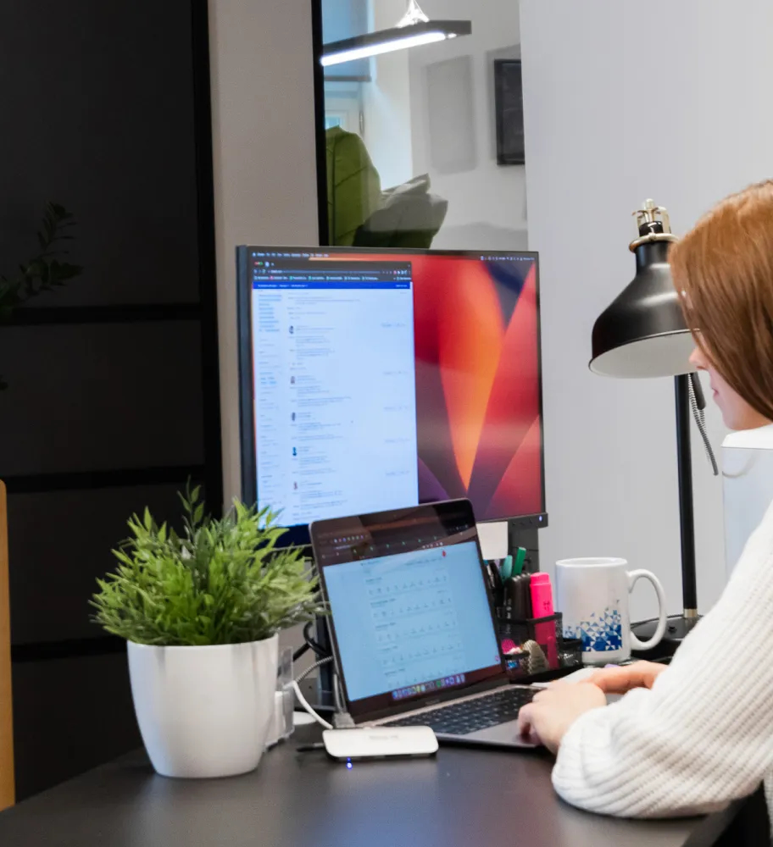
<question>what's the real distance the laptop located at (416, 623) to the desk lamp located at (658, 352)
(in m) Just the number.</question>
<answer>0.55</answer>
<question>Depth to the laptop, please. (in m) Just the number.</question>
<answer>1.87</answer>
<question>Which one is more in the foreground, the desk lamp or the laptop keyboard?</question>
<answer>laptop keyboard</answer>
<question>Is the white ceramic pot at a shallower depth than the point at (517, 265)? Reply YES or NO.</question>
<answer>YES</answer>
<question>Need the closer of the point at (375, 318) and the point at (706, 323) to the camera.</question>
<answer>point at (706, 323)</answer>
